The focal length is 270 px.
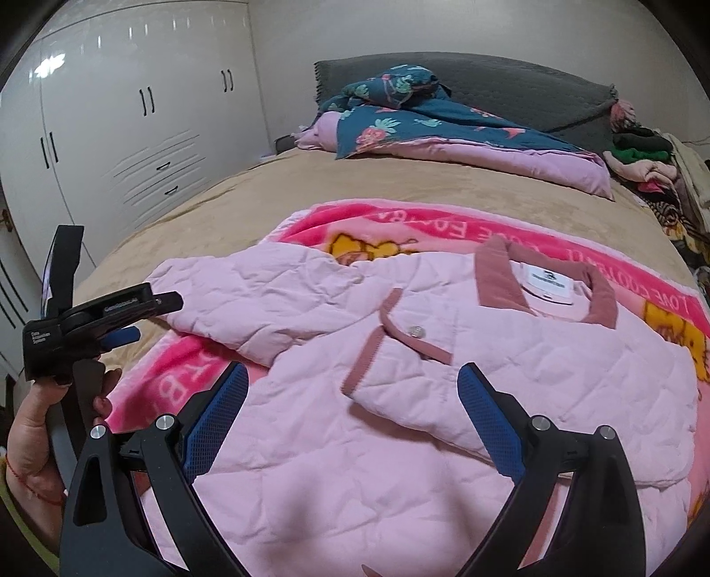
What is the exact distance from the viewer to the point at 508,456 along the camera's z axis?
0.204ft

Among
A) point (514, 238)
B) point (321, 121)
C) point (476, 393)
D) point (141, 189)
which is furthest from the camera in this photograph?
point (141, 189)

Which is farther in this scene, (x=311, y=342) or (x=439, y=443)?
(x=311, y=342)

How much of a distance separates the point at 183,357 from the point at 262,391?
0.511ft

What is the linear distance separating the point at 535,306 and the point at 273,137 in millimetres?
2777

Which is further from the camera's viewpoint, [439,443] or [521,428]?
[439,443]

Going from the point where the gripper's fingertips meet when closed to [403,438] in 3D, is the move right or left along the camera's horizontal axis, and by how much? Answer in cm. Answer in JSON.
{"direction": "right", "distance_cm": 3.9}

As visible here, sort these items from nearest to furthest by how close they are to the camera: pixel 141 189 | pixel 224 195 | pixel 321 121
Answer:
pixel 224 195, pixel 321 121, pixel 141 189

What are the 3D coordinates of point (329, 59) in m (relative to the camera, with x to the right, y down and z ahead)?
(-0.198, -1.881, 1.616)

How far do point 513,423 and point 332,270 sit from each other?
307 millimetres

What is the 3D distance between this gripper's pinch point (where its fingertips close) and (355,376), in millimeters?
78

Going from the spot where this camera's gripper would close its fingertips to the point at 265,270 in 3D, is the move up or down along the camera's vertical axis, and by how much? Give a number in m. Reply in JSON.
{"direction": "up", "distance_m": 0.065}

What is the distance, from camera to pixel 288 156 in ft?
4.286

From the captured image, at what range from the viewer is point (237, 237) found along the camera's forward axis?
60.5cm

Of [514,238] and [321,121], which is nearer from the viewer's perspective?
[514,238]

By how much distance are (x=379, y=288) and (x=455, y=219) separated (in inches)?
10.84

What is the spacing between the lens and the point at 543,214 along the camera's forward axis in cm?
57.3

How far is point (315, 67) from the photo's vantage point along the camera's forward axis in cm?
156.8

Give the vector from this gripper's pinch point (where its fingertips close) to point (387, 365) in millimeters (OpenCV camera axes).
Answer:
(26, 22, 80)

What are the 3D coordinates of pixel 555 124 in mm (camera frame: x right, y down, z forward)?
(1247, -1030, 1086)

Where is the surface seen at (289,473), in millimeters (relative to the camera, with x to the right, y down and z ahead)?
(-50, 143, 176)

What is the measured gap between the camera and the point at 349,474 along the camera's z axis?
175 millimetres

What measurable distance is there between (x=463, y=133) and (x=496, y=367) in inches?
41.37

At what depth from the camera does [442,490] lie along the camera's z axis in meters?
0.156

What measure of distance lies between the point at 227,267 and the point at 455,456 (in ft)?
1.276

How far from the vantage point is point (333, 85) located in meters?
1.581

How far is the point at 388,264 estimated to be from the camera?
37.0cm
